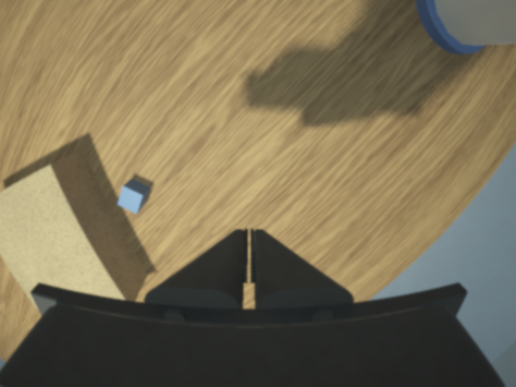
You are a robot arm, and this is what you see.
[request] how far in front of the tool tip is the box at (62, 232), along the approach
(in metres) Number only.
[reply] 0.071
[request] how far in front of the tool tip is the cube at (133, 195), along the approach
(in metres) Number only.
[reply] 0.104
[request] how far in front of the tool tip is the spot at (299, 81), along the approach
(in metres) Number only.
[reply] 0.122
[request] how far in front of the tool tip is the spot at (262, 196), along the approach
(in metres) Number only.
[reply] 0.125
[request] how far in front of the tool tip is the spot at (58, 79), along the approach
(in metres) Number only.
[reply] 0.121
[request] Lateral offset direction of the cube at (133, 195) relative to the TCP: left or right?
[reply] left
